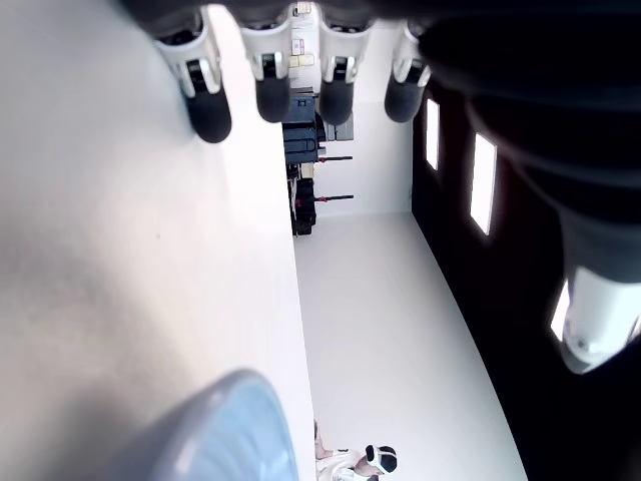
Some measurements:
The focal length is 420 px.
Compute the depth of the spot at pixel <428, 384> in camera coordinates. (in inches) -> ~113.4 in.
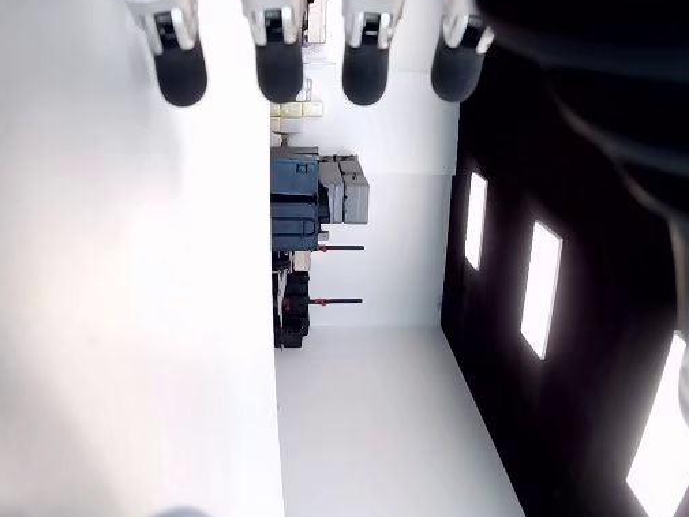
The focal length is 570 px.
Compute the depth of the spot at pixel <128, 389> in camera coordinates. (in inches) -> ~4.5 in.
